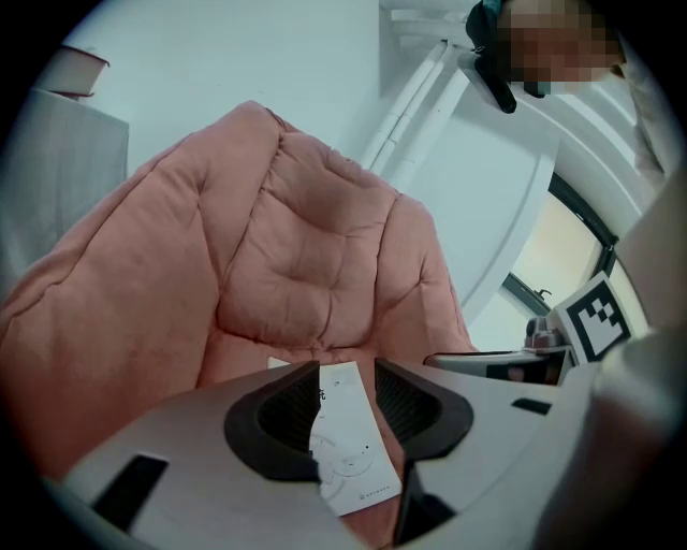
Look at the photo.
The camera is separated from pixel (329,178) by 35.0 cm.
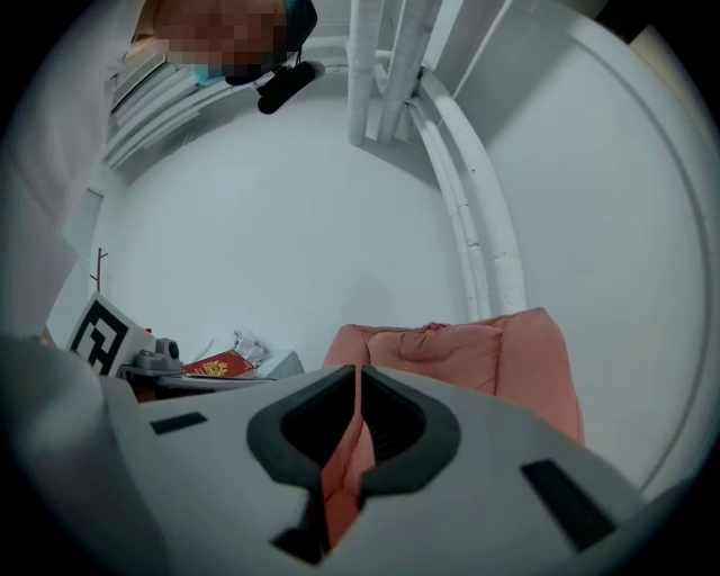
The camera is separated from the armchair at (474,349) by 33.7 cm.
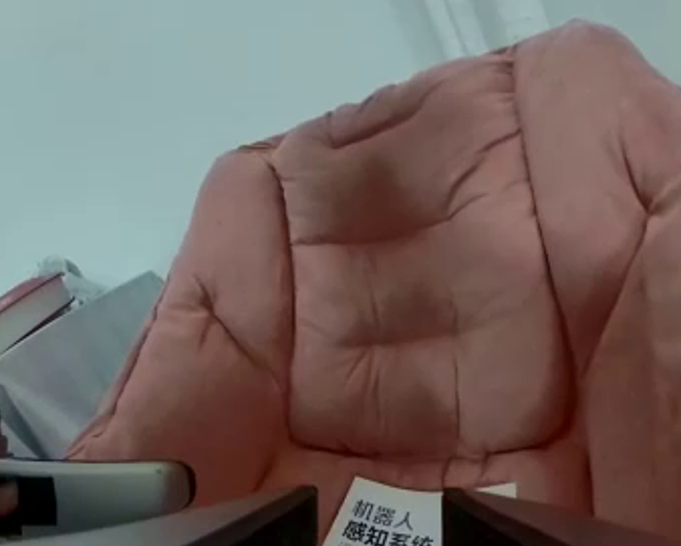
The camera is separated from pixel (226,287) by 40.9 cm.
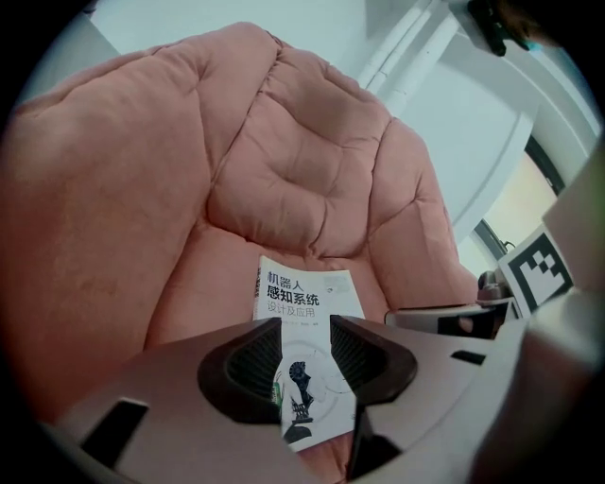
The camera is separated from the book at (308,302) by 21.9 cm.
